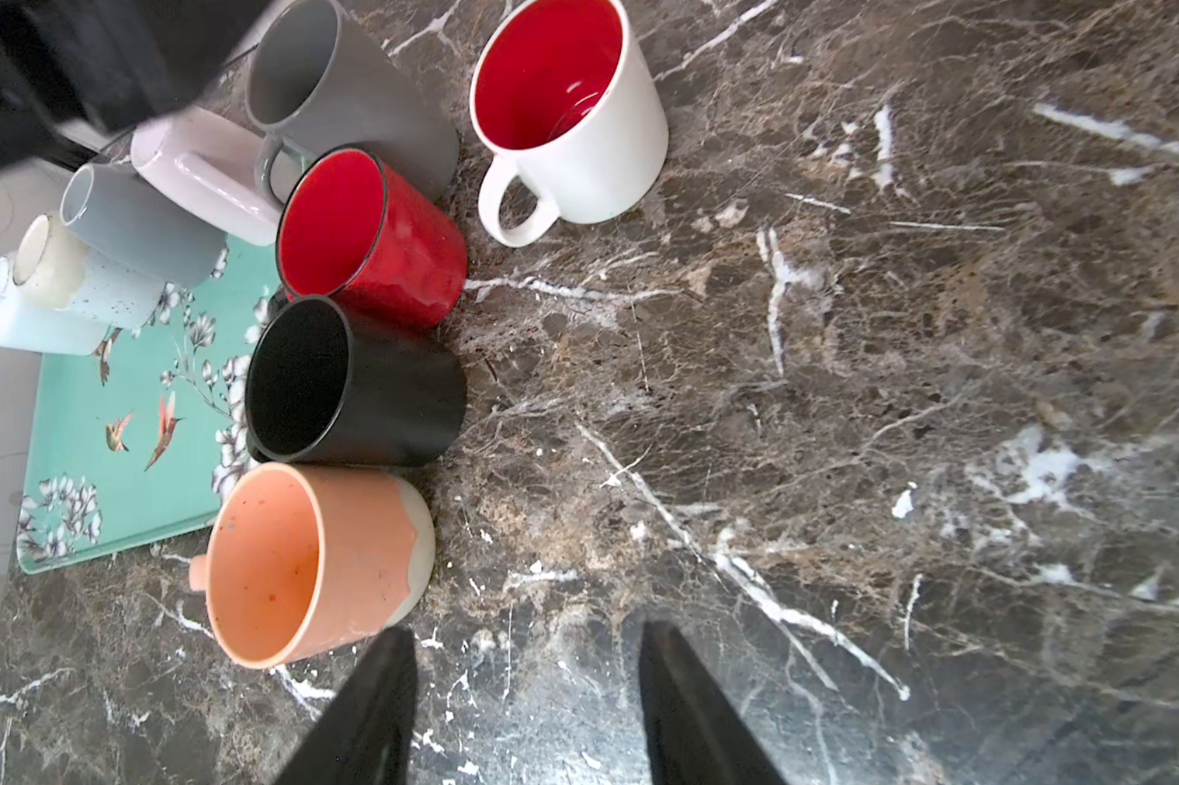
Horizontally speaking, is the white mug at pixel x=546, y=95 between the grey mug at pixel x=329, y=95 and the right edge of the image? Yes.
If you trim the photo inward from its left edge, which gets cut off first, the white mug at pixel x=546, y=95 or the black mug at pixel x=355, y=392? The black mug.
Which way should the wrist camera pan, right or left, to push the grey mug at pixel x=329, y=95 out of the image soonest? Right.
